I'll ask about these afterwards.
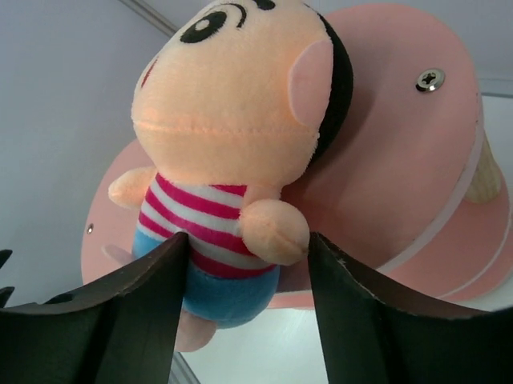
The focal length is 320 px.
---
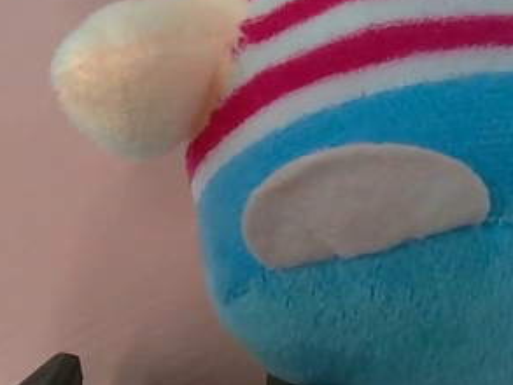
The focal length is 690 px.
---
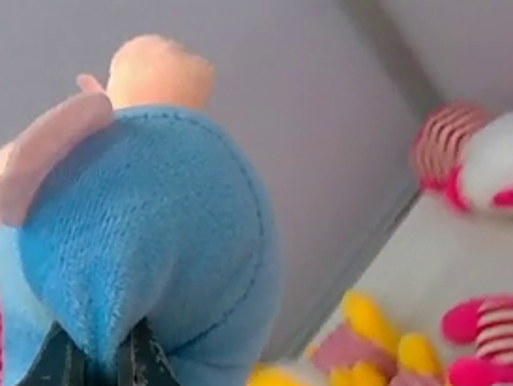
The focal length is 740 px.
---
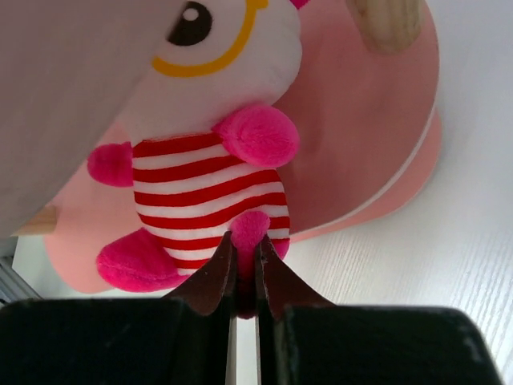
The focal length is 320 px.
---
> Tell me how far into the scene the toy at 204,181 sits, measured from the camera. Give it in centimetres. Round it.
14 cm
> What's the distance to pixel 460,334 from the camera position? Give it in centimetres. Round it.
3 cm
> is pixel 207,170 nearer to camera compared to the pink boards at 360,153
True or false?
true
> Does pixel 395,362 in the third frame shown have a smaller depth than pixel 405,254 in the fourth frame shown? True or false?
false
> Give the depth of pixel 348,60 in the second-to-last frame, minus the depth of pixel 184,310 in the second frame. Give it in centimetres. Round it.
75 cm
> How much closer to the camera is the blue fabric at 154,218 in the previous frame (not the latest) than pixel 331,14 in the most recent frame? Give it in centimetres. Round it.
4 cm
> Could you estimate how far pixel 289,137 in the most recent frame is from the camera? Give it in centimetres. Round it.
14 cm
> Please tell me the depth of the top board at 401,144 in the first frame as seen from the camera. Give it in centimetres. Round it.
14 cm
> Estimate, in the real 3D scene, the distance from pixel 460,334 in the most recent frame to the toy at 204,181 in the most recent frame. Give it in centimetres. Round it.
12 cm
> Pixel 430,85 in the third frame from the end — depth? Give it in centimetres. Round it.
9 cm
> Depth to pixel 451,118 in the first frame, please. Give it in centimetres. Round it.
13 cm
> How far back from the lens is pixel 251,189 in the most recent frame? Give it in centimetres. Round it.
14 cm
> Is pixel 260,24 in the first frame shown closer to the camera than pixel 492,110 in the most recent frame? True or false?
true
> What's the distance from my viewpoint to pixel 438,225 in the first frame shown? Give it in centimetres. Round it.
13 cm
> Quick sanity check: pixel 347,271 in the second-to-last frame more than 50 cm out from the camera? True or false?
true
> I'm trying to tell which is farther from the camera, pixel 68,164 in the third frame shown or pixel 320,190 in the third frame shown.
pixel 320,190 in the third frame shown
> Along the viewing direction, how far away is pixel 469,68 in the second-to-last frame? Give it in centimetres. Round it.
90 cm
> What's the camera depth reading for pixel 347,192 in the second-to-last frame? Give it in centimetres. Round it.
94 cm
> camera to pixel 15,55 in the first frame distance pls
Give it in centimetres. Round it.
71 cm
